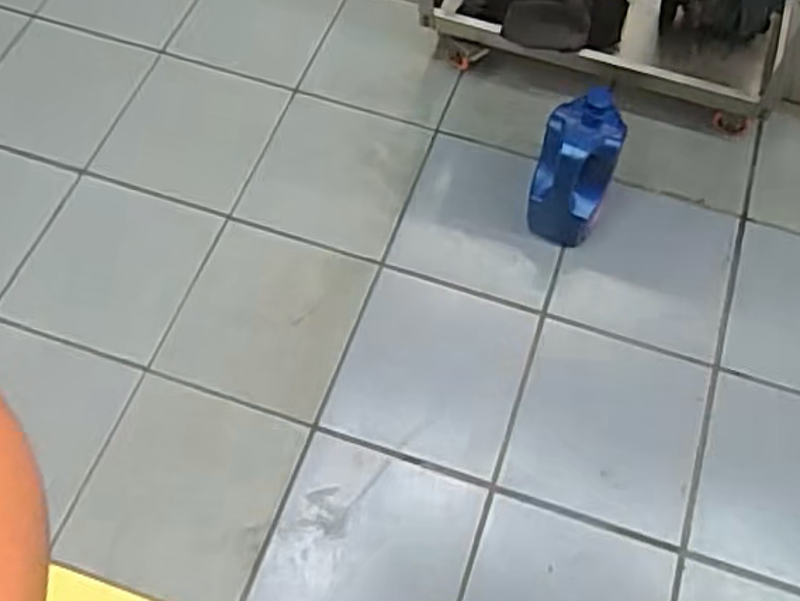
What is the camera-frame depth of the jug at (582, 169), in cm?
151.5
